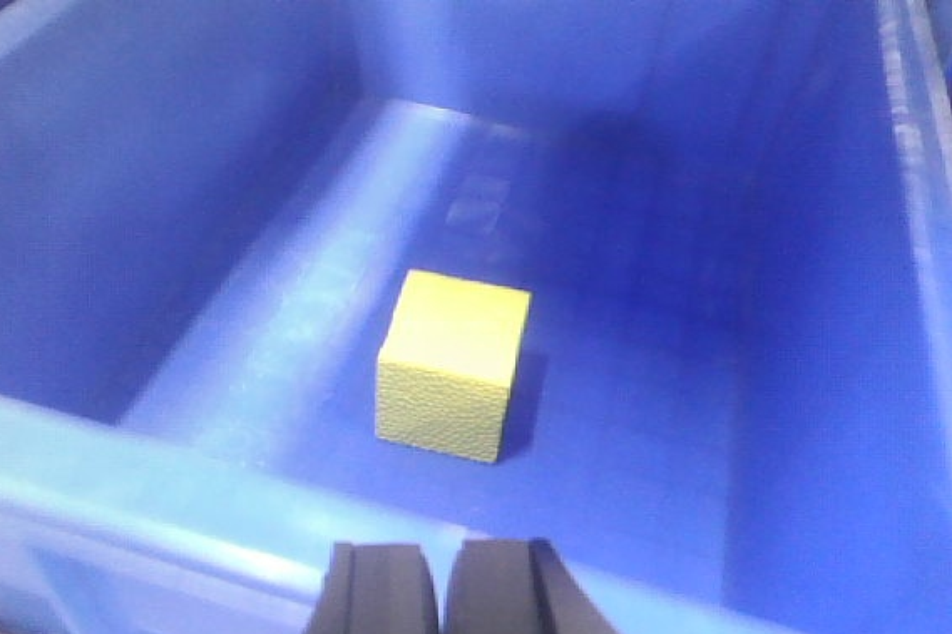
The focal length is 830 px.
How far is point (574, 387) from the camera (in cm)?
42.0
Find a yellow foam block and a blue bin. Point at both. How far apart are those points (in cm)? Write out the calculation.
Yellow foam block: at (449, 352), depth ≈ 36.6 cm
Blue bin: at (178, 201), depth ≈ 42.3 cm
Difference in the image plane ≈ 15.8 cm
Depth difference = 42.3 - 36.6 = 5.7 cm
Distance = sqrt(difference in the image plane^2 + depth difference^2) = sqrt(15.8^2 + 5.7^2) = 16.8 cm
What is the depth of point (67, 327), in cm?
34.8
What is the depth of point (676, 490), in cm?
39.1
